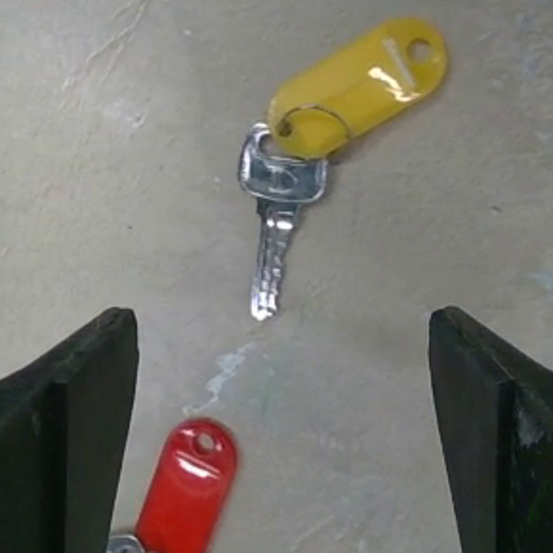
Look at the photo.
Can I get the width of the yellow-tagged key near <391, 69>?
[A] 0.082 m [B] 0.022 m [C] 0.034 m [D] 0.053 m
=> [B] 0.022 m
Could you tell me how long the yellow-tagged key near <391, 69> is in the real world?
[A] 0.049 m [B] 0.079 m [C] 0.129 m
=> [A] 0.049 m
